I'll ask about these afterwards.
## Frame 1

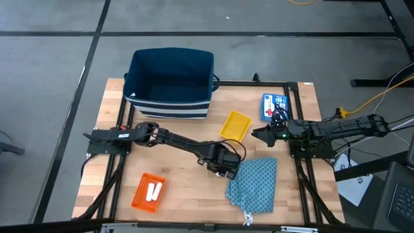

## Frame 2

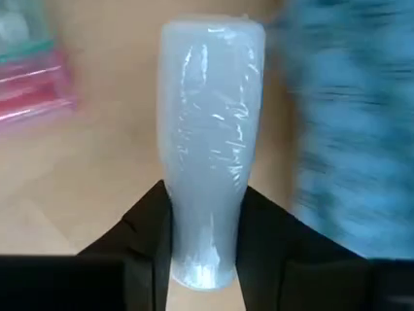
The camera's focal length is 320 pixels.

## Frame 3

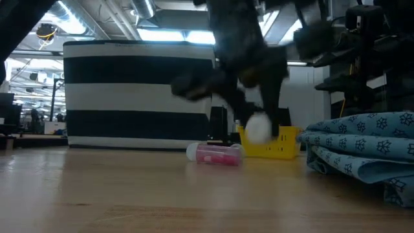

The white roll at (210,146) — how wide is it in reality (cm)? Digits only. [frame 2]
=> 2.5
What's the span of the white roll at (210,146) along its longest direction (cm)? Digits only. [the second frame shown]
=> 7.3
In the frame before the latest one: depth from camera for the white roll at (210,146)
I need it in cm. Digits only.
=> 7.9
